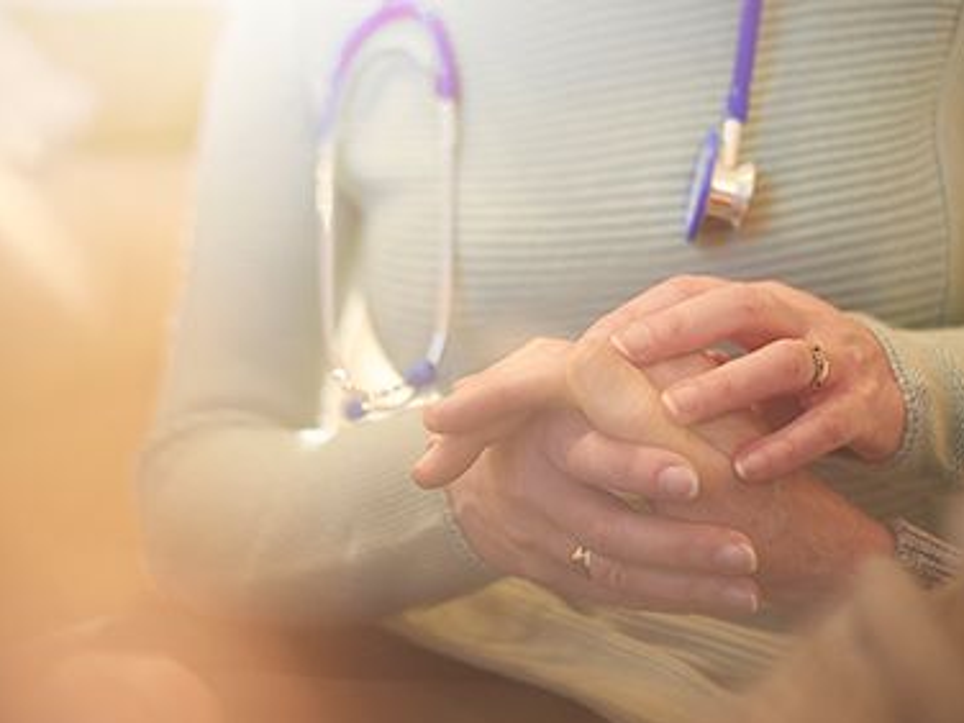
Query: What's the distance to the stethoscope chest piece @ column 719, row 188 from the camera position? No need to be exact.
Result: 737mm
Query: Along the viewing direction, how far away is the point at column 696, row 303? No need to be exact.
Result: 680mm
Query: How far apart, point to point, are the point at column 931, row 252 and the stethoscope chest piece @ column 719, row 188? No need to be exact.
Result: 99mm
